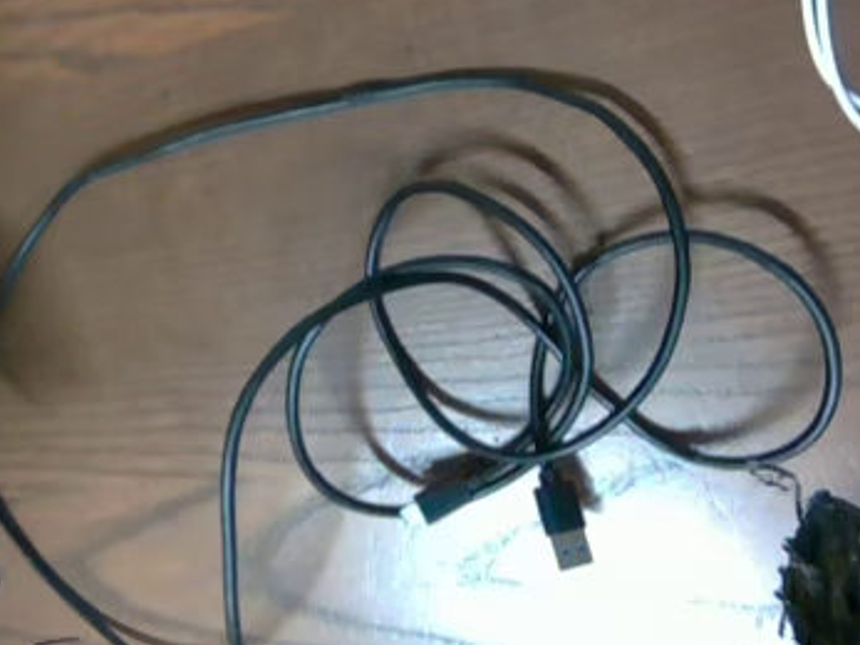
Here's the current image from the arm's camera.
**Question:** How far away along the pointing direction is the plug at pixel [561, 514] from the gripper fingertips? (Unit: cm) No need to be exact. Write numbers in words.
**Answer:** sixteen centimetres

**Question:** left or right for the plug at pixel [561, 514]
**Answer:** right

